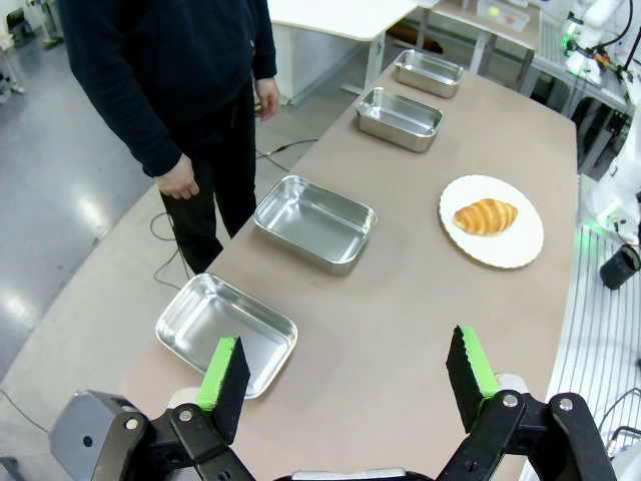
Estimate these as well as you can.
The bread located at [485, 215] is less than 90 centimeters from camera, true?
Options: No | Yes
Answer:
Yes
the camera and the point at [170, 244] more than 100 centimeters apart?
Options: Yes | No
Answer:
Yes
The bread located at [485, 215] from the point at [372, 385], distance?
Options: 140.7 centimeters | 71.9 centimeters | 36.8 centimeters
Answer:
36.8 centimeters
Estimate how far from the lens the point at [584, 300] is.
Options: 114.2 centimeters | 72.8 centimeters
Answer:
72.8 centimeters
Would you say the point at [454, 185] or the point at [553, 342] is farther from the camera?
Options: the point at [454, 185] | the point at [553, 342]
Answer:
the point at [454, 185]
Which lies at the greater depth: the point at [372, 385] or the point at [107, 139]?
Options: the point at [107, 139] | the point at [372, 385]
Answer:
the point at [107, 139]
